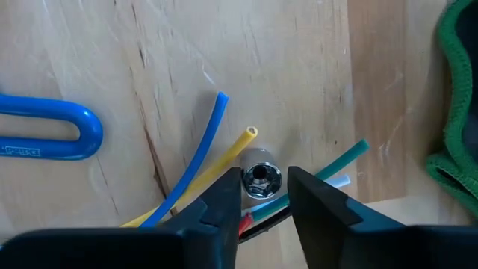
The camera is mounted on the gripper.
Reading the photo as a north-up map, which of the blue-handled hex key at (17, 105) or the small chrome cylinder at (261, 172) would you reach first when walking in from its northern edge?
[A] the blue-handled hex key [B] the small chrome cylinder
[A] the blue-handled hex key
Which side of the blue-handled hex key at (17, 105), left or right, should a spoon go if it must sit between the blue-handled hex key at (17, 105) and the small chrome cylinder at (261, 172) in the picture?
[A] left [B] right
[B] right
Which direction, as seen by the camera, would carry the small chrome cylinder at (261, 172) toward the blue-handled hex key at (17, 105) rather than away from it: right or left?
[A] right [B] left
[B] left
